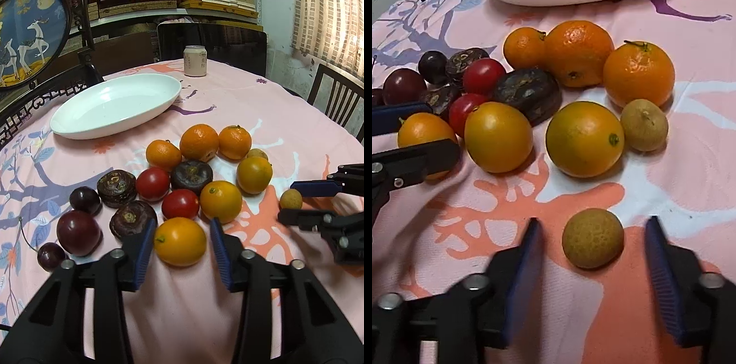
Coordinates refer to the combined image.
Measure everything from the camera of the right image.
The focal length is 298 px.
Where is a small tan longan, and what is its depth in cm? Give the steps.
Position in the image: (592, 238)
Endpoints: (564, 253), (621, 224)
Span in the image = sqrt((621 - 564)^2 + (253 - 224)^2) = 64 px
True span ≈ 2.6 cm
Distance from the camera = focal length * true span / span in the image = 298 * 2.6 / 64 = 12.1 cm
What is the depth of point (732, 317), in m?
0.06
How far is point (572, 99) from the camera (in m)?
0.19
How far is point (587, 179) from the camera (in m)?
0.15
